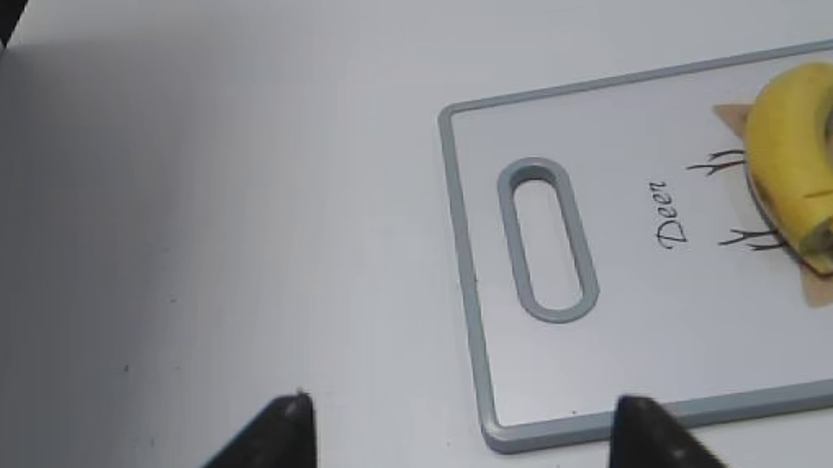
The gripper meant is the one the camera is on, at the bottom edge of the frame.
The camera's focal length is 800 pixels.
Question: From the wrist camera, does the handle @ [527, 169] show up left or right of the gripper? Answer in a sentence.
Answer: For alignment with the handle @ [527, 169], the direction of travel is right.

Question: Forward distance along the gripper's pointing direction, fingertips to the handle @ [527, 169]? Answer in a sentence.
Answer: Along where the gripper points, the separation between its tips and the handle @ [527, 169] is 0.333 m.

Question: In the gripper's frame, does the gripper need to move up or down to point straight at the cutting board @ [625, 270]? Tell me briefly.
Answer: It's down.

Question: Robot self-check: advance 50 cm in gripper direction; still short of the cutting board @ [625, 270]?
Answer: No

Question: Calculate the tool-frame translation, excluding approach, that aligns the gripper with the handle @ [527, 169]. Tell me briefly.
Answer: Go 0.041 m to the right and 0.046 m down.

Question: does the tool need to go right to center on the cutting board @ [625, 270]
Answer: Yes

